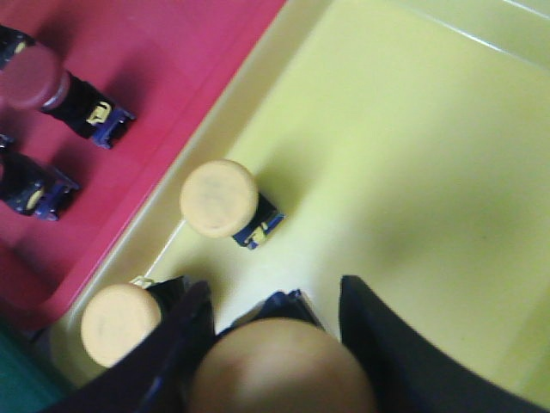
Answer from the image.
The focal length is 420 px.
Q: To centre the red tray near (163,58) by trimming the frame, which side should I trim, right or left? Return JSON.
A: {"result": "right"}
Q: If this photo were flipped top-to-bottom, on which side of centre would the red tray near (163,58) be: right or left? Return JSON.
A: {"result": "left"}
